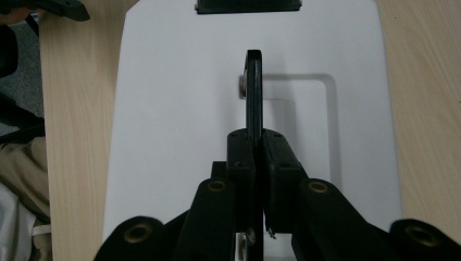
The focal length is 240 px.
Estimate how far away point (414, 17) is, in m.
0.299
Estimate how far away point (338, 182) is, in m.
0.132
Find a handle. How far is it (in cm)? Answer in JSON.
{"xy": [253, 95], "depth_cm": 9.7}
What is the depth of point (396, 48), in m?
0.295
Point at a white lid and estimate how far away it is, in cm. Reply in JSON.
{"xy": [163, 109], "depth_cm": 14.4}
